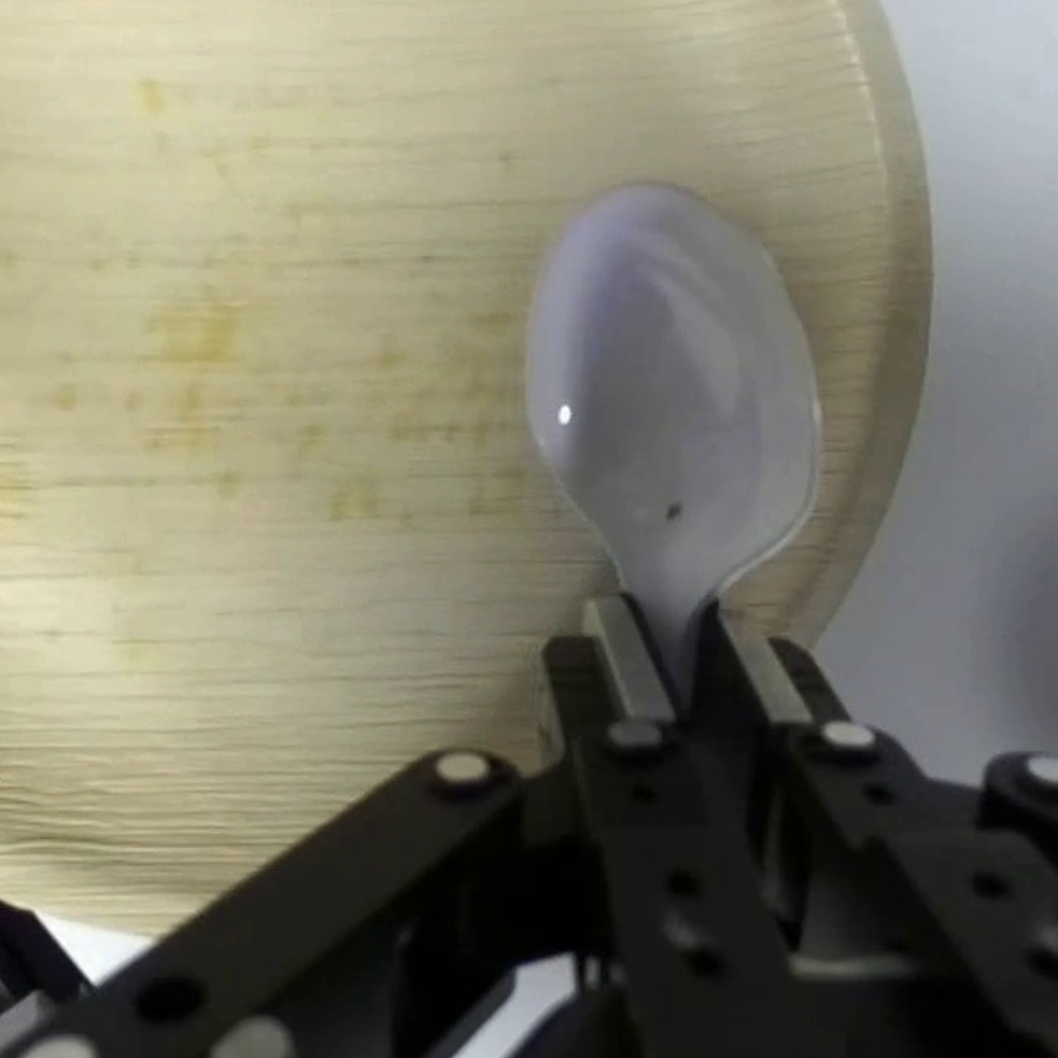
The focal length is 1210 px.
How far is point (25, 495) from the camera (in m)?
0.227
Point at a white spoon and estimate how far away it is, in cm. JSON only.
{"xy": [673, 391], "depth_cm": 16.9}
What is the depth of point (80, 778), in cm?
23.1
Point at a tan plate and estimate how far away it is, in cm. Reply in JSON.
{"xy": [46, 200], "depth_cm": 22.6}
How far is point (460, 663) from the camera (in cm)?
25.5
